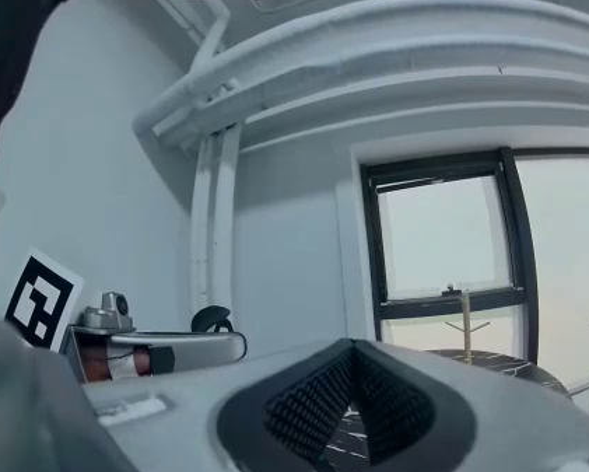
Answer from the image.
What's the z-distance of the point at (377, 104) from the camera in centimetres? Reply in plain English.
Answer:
97.1 centimetres.
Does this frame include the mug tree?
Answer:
Yep
